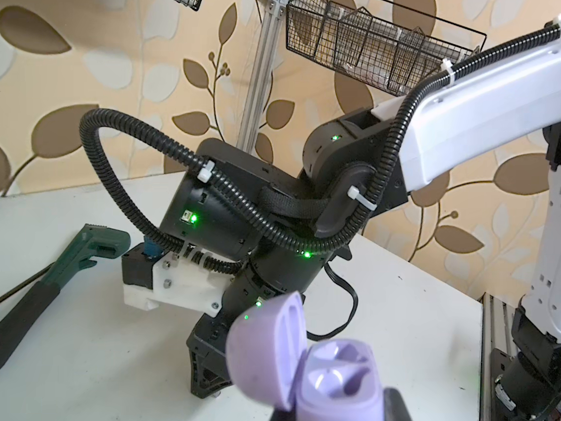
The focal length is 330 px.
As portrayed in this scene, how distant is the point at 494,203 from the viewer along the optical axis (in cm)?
64.9

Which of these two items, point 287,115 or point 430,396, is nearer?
point 430,396

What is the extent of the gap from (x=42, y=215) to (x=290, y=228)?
1.504ft

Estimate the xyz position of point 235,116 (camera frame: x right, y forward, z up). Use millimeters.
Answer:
(-109, 918, 231)

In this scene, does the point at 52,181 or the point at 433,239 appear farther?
the point at 433,239

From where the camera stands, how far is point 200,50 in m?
0.748

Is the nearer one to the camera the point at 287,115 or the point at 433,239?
the point at 433,239

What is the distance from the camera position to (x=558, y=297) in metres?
0.309

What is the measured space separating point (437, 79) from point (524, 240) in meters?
0.608

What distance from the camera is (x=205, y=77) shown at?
788 mm

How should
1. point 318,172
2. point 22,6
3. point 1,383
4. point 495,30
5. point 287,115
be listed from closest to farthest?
point 318,172, point 1,383, point 22,6, point 495,30, point 287,115

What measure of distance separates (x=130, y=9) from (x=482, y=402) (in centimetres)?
78.9

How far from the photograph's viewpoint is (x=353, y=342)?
83 mm

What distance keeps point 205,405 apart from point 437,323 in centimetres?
40.5

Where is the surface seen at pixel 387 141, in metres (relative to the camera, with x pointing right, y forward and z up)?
(0.071, 0.209, 0.042)

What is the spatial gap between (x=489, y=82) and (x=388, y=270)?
1.653 ft

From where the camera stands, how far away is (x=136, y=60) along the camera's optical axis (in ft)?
2.152

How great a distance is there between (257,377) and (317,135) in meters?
0.196

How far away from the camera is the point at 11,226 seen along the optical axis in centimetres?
50.5

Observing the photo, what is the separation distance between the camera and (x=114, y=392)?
0.335 m

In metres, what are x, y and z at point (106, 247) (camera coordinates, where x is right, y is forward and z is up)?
(-0.223, 0.491, -0.047)

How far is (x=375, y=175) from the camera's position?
20.8 cm

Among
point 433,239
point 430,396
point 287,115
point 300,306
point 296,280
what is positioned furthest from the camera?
point 287,115
